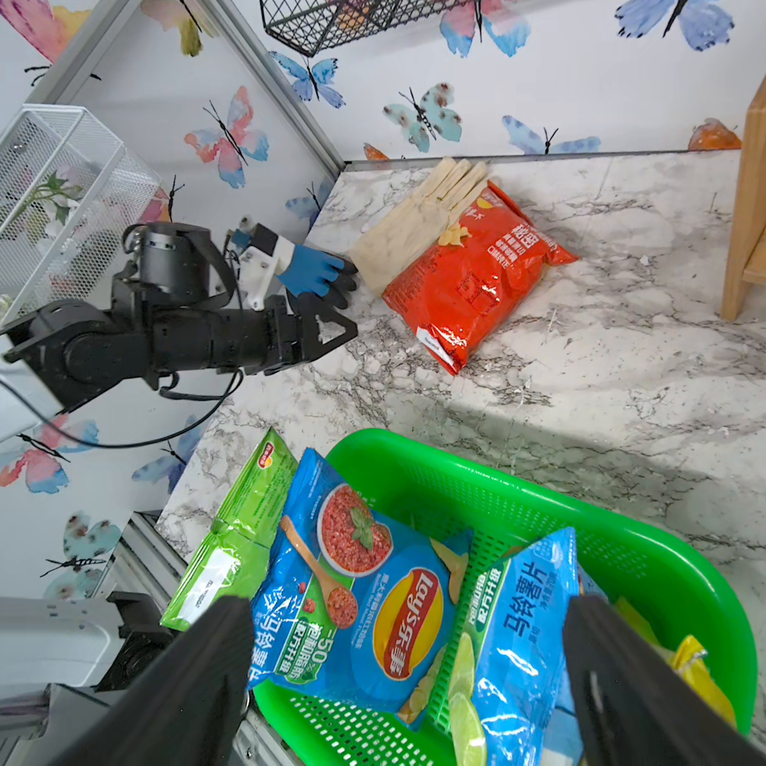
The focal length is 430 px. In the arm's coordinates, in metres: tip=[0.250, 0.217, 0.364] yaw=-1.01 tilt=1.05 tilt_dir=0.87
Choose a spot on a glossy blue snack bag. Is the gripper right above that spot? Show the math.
Glossy blue snack bag: at (352, 645)
Spot straight below the gripper: (550, 632)
Offset right in the picture ≈ -0.154 m
Offset up in the picture ≈ -0.008 m
Picture right, in the arm's axes = (cos(yaw), sin(yaw)) = (cos(-1.01), sin(-1.01)) = (0.532, -0.847)
Picture up, in the arm's axes = (-sin(yaw), cos(yaw)) = (0.847, 0.532)
Move = offset right · picture right + offset up · picture up = -0.154 · (0.532, -0.847) + (-0.008) · (0.847, 0.532) = (-0.089, 0.126) m
Goal = tip + move = (0.250, 0.217) + (-0.089, 0.126) = (0.161, 0.343) m
Length of the move = √((-0.089)² + 0.126²) = 0.154 m
Lined up (within 0.02 m)? 0.154 ≥ 0.02, so no
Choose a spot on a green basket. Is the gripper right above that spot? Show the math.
Green basket: at (680, 578)
Spot straight below the gripper: (550, 632)
Offset right in the picture ≈ 0.070 m
Offset up in the picture ≈ 0.031 m
Picture right, in the arm's axes = (cos(yaw), sin(yaw)) = (cos(-1.01), sin(-1.01)) = (0.532, -0.847)
Picture up, in the arm's axes = (-sin(yaw), cos(yaw)) = (0.847, 0.532)
Move = offset right · picture right + offset up · picture up = 0.070 · (0.532, -0.847) + 0.031 · (0.847, 0.532) = (0.063, -0.043) m
Goal = tip + move = (0.250, 0.217) + (0.063, -0.043) = (0.313, 0.174) m
Length of the move = √(0.063² + (-0.043)²) = 0.076 m
Lined up (within 0.02 m)? 0.076 ≥ 0.02, so no
